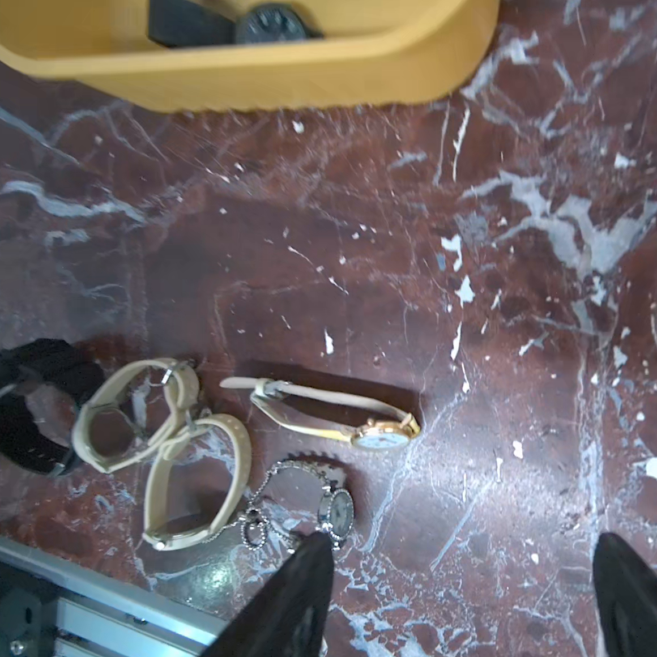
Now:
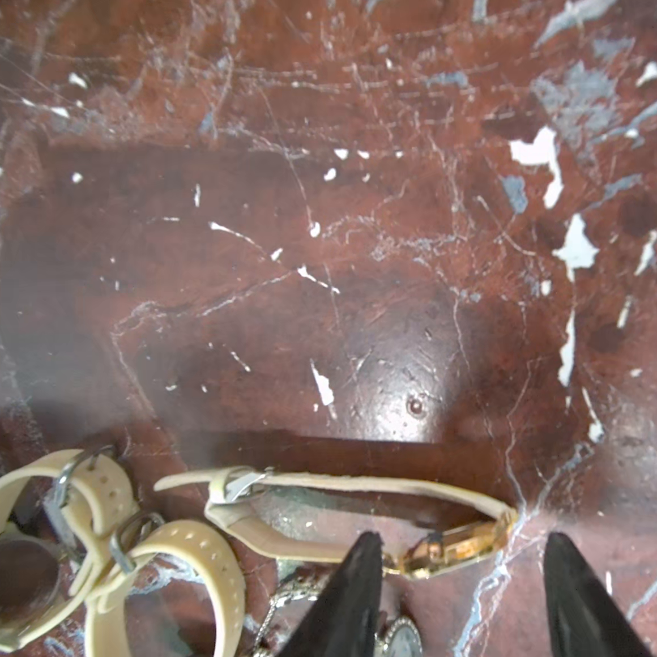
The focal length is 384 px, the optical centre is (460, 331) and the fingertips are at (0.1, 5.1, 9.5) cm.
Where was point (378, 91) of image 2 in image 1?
[385, 204]
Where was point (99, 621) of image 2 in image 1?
[161, 466]
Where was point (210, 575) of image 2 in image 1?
[237, 445]
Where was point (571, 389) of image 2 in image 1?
[456, 362]
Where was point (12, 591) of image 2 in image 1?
[107, 441]
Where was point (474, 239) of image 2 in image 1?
[419, 279]
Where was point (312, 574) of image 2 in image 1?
[297, 459]
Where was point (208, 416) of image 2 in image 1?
[258, 351]
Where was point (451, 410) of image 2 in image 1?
[395, 365]
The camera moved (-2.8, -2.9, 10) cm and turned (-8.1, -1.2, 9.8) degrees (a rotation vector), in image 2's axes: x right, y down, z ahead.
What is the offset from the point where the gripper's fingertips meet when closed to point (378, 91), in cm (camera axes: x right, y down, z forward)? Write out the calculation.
Same point in image 1: (385, 204)
Lens distortion: small
Without the rotation = (385, 204) rotated by (8.1, 1.2, -9.8) degrees = (363, 157)
Parallax in y = 157 − 91 = 66 px
Pixels from centre = 157 − 331 = -174 px
Depth = (focal length × move down − pixels from centre × move ahead) ÷ parallax = (384 × (-2.9) − (-174) × 10) ÷ 66 = (-1113.6 − (-1740)) ÷ 66 = 626.4 ÷ 66 = 9.5 cm
Right of the camera ≈ -2.0 cm
Down from the camera ≈ -5.6 cm
From the fingertips = (right, down, depth) − fingertips = (-2.0, -5.6, 9.5) − (0.1, 5.1, 9.5) = (-2.1, -10.7, 0.0) cm
Would the fingertips close on that exact spot? no
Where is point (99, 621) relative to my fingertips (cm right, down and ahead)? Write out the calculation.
Same point in image 1: (161, 466)
Lens distortion: small
Without the rotation = (161, 466) rotated by (8.1, 1.2, -9.8) degrees = (208, 451)
Parallax in y = 451 − 621 = -170 px
Pixels from centre = 451 − 331 = 120 px
Depth = (focal length × move down − pixels from centre × move ahead) ÷ parallax = (384 × (-2.9) − 120 × 10) ÷ (-170) = (-1113.6 − 1200) ÷ (-170) = -2313.6 ÷ (-170) = 13.6 cm
Right of the camera ≈ -12.8 cm
Down from the camera ≈ 9.6 cm
From the fingertips = (right, down, depth) − fingertips = (-12.8, 9.6, 13.6) − (0.1, 5.1, 9.5) = (-12.9, 4.5, 4.1) cm
Would the fingertips close on that exact spot? no
